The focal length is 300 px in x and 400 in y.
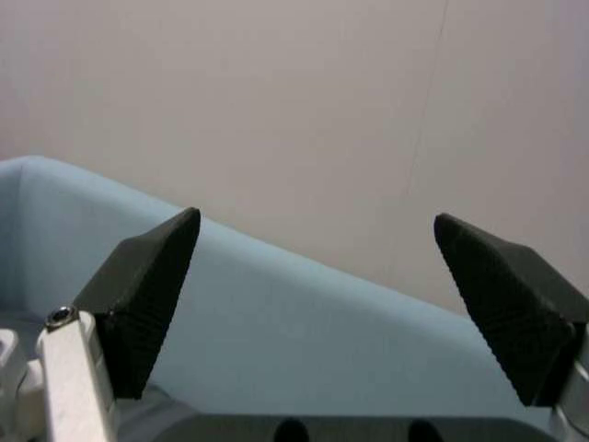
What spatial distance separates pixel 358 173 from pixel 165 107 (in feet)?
2.129

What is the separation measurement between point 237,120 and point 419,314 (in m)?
0.650

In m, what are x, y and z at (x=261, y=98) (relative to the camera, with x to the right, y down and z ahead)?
(-0.090, -0.281, 0.893)

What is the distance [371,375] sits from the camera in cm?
70.3

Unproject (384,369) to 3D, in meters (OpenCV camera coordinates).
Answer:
(0.217, 0.258, 0.695)

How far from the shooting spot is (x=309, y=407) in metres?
0.739

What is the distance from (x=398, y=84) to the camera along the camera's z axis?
79.6cm

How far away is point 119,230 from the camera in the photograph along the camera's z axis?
0.885 meters

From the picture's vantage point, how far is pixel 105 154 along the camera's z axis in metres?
1.051

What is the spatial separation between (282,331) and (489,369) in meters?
0.468

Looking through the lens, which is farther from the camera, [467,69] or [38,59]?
[38,59]

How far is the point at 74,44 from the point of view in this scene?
1.057 meters

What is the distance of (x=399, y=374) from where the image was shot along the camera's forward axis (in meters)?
0.686

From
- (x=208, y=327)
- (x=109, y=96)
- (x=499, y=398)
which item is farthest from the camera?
(x=109, y=96)

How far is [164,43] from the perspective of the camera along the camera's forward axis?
0.968 meters

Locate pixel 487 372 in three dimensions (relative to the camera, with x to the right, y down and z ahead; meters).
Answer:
(0.426, 0.244, 0.641)

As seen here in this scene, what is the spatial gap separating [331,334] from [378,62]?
21.84 inches

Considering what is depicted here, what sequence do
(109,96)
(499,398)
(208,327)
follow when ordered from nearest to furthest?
(499,398)
(208,327)
(109,96)

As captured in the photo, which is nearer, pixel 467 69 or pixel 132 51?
pixel 467 69

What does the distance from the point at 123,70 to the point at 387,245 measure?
968mm

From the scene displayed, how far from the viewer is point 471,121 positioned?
755 mm

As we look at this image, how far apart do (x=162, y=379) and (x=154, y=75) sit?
0.723 meters
